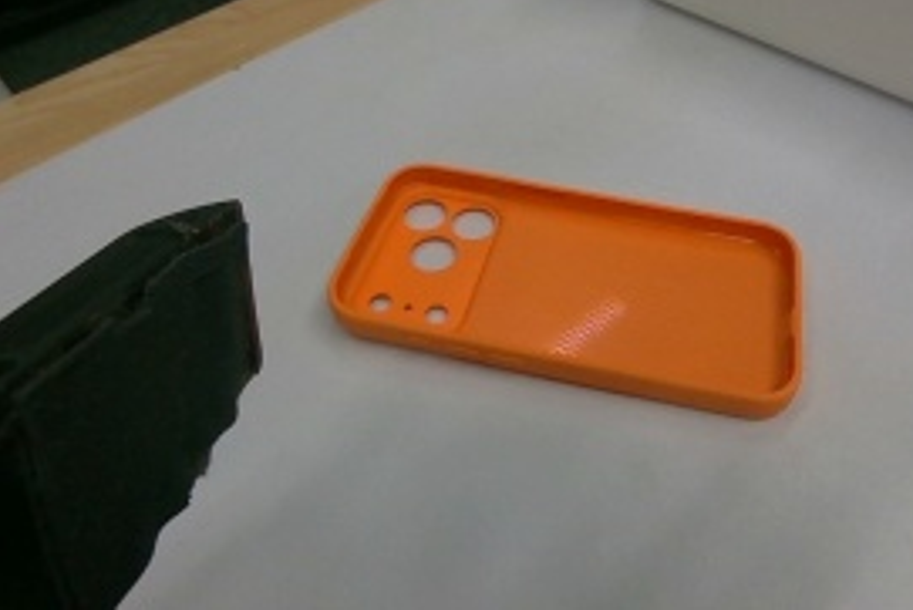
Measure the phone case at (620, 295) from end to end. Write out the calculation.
Real span: about 15.5 cm
Endpoints: (348, 246), (799, 328)
Apparent span = sqrt((799 - 348)^2 + (328 - 246)^2) = 458 px
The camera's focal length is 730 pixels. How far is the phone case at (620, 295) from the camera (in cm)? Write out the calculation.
Depth = focal length * real span / apparent span = 730 * 15.5 / 458 = 24.7 cm
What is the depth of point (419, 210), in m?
0.284
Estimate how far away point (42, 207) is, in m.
0.290
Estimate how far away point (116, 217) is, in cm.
28.5
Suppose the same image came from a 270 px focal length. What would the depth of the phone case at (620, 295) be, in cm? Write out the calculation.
Depth = focal length * real span / apparent span = 270 * 15.5 / 458 = 9.1 cm
